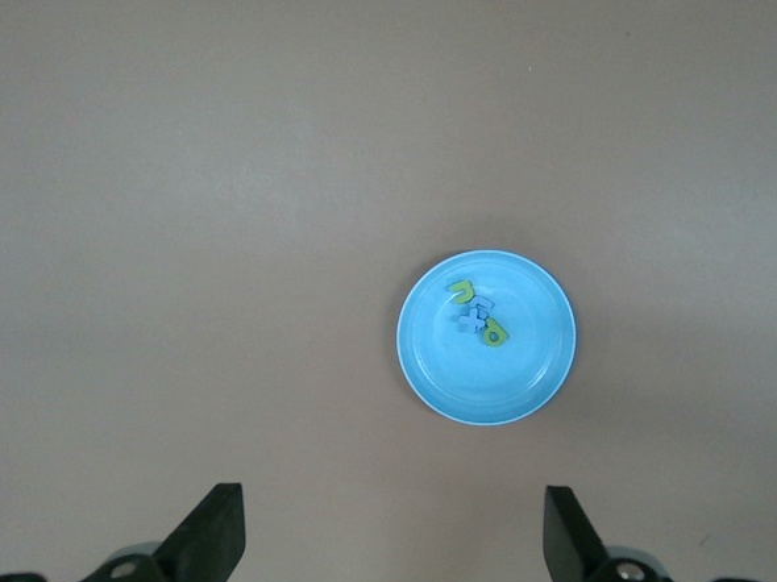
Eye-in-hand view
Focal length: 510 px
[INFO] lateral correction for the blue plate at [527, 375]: Right 13 cm
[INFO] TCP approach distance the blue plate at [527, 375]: 43 cm
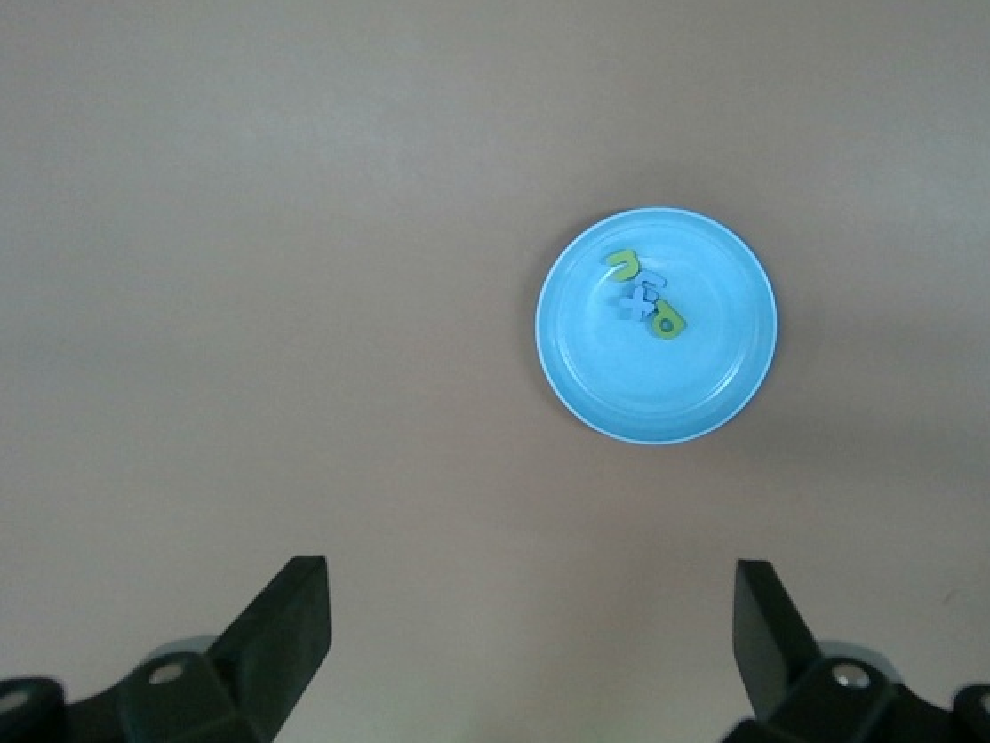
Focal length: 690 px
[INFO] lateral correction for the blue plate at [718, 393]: Right 13 cm
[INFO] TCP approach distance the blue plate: 43 cm
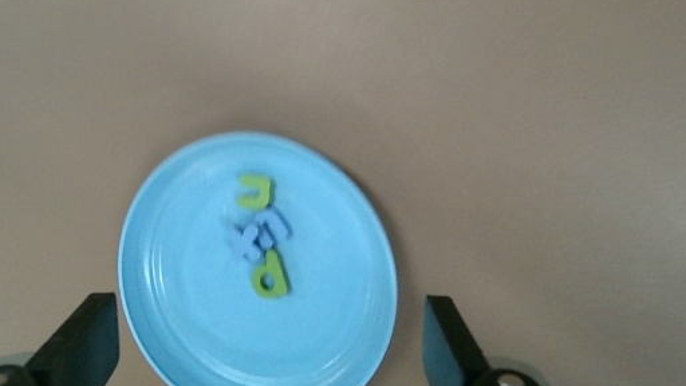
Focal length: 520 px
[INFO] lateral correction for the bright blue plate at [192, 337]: Left 7 cm
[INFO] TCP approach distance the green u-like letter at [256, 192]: 20 cm
